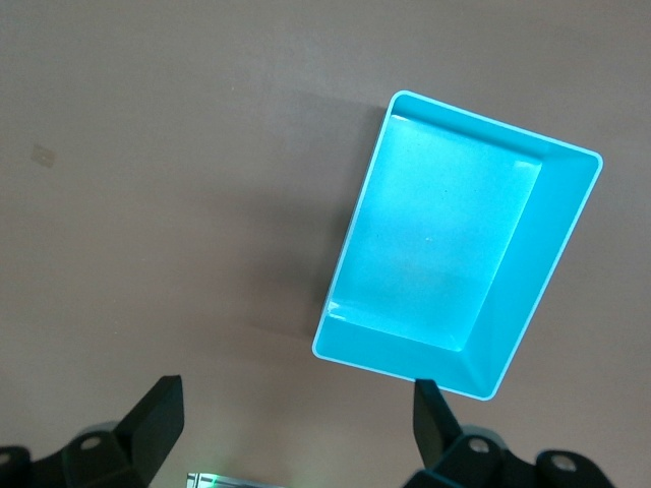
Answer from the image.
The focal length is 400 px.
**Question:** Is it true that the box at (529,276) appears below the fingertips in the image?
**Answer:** No.

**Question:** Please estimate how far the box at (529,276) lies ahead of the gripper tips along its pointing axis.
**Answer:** Around 32.5 centimetres forward.

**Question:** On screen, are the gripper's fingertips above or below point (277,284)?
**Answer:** The gripper's fingertips appear below point (277,284) in the picture.

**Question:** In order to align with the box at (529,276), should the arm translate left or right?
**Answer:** Right, as far as I can tell.

